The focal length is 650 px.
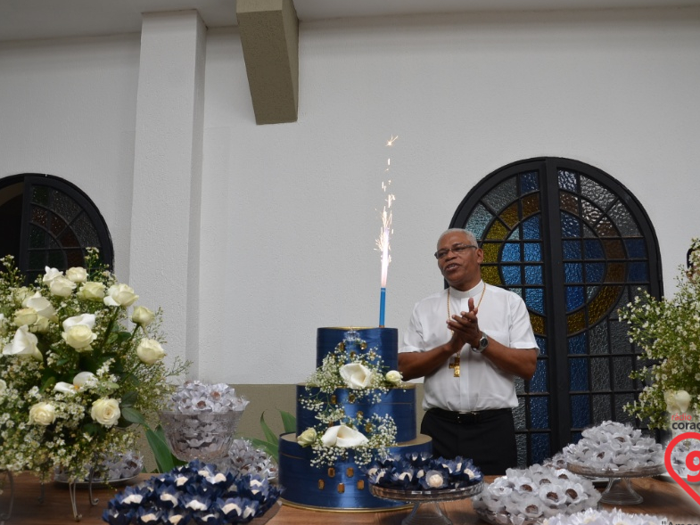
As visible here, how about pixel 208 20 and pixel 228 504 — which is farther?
pixel 208 20

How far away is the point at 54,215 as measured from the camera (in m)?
5.23

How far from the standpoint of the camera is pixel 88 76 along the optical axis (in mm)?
5306

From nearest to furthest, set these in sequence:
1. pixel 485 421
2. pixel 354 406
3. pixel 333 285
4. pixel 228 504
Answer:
pixel 228 504 → pixel 354 406 → pixel 485 421 → pixel 333 285

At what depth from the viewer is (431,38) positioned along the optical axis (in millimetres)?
4955

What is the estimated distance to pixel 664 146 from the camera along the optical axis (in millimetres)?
4771

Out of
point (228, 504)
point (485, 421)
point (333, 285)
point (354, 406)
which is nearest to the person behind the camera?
point (228, 504)

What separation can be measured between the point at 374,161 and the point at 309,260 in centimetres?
89

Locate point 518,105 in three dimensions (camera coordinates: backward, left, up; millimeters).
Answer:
(-4864, -1275, 1187)

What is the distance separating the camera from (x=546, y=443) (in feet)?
15.1

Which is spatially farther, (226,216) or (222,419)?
(226,216)

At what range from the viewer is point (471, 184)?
4.80m

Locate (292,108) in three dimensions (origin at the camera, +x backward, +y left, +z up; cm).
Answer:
(-485, 42, 115)

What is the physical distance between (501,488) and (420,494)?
0.22 metres

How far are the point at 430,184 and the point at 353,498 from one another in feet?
11.1

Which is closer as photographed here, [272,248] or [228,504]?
[228,504]

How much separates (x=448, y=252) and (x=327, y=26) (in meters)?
2.82

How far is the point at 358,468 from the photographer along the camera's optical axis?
1.70 metres

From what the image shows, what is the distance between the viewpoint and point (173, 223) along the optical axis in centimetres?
471

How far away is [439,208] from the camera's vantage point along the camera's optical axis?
4.78 metres

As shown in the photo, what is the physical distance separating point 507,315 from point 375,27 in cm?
294

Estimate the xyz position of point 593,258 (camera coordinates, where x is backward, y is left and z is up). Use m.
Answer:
(-4.77, -1.81, 0.03)

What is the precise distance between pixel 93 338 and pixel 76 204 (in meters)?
3.84
